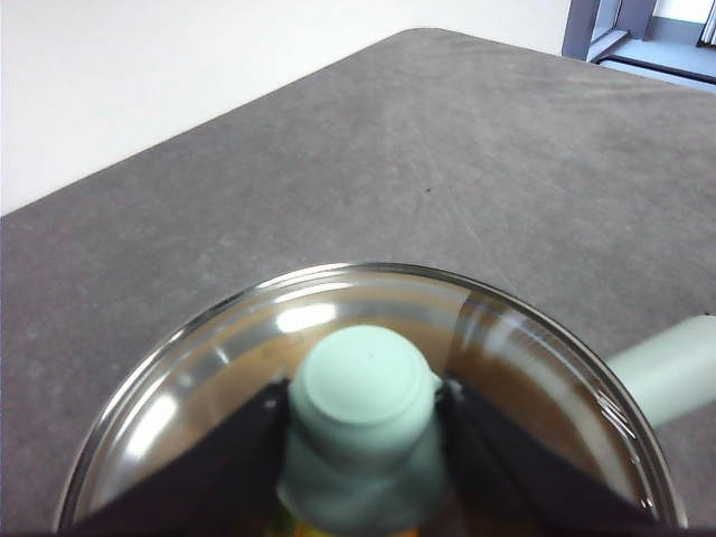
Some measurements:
What's the sideways correction so the jaws line up with the lid near (536, 370)? In millimeters, please.
Answer:
From here, 56 mm right.
How far must the jaws travel forward to reach the level of the lid near (536, 370)? In millimeters, please.
Answer:
Roughly 43 mm ahead of the tips.
